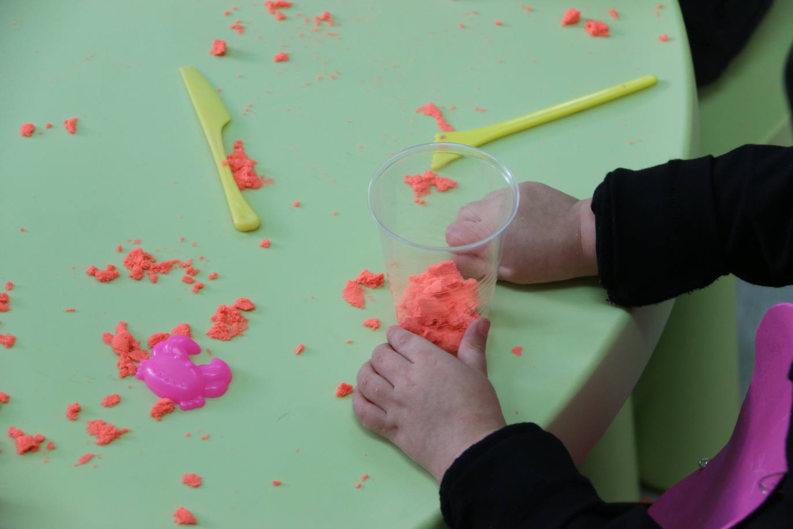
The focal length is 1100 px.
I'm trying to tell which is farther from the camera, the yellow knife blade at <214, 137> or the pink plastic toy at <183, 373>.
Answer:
the yellow knife blade
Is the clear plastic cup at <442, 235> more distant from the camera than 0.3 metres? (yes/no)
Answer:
yes
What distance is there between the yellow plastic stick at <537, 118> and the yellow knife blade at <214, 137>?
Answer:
0.187 metres
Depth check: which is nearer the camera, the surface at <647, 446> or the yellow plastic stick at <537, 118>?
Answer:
the yellow plastic stick at <537, 118>
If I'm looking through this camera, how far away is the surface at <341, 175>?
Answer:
0.619 metres
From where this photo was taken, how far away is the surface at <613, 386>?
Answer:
0.542 metres
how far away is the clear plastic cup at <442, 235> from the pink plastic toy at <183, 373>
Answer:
0.155 metres
